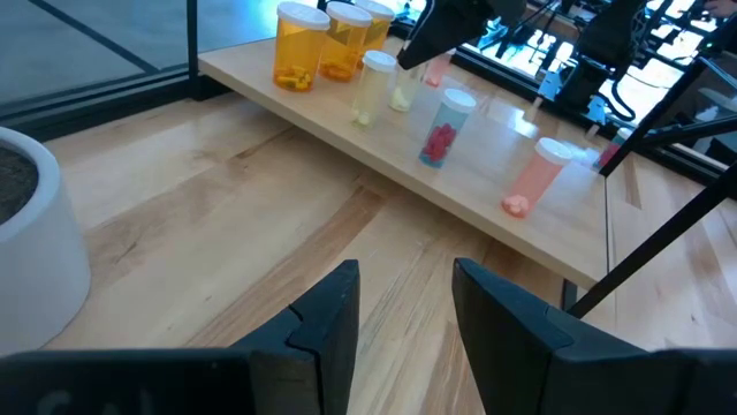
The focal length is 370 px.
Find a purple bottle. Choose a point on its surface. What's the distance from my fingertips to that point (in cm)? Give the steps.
Where the fingertips would meet: at (406, 275), depth ≈ 11.0 cm
Purple bottle: at (443, 121), depth ≈ 29.0 cm
Ahead = object depth - fingertip depth = 29.0 - 11.0 = 18.0 cm
Right of the fingertips ≈ 4.6 cm
Down from the fingertips ≈ -8.8 cm
Distance = √(ahead² + right² + down²) = √(18.0² + 4.6² + (-8.8)²) = 20.6 cm
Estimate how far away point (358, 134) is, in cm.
31.6
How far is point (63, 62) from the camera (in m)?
1.19
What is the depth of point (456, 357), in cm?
23.2
